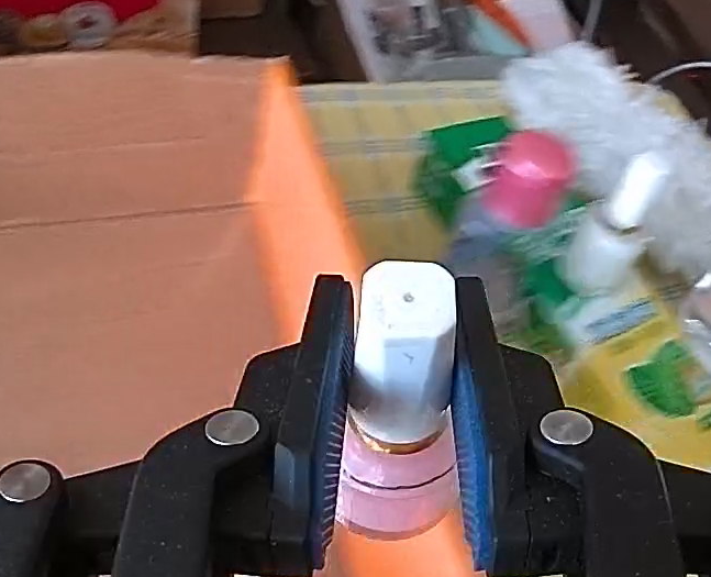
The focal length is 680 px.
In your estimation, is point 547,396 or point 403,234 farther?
point 403,234

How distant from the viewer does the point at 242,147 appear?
320 mm

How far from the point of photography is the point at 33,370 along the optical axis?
27.7 cm

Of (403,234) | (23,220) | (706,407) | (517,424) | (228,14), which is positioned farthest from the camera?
(228,14)

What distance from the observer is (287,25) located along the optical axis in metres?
0.775

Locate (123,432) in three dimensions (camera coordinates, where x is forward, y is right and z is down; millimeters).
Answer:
(269, -96, 63)

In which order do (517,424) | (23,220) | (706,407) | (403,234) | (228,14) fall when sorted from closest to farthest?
1. (517,424)
2. (706,407)
3. (23,220)
4. (403,234)
5. (228,14)

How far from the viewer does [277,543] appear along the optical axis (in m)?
0.074

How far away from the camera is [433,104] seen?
1.433 ft

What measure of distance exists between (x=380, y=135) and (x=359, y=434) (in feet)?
1.040

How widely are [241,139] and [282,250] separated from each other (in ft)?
0.199

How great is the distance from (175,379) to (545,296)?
16.8 cm

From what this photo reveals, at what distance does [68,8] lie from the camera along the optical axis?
0.577 meters

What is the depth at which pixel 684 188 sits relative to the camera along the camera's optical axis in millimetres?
329

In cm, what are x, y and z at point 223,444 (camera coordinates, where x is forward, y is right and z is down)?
(8.3, -1.6, 2.0)

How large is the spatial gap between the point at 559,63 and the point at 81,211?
29.8 cm

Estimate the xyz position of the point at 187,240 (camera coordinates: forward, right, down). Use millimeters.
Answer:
(333, -84, -22)

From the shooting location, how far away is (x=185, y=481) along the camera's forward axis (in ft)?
0.249

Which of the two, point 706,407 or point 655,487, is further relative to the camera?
point 706,407

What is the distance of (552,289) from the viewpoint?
0.303 metres

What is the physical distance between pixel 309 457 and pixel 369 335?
0.020 metres

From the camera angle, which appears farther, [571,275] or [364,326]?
[571,275]

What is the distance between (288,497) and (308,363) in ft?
0.074
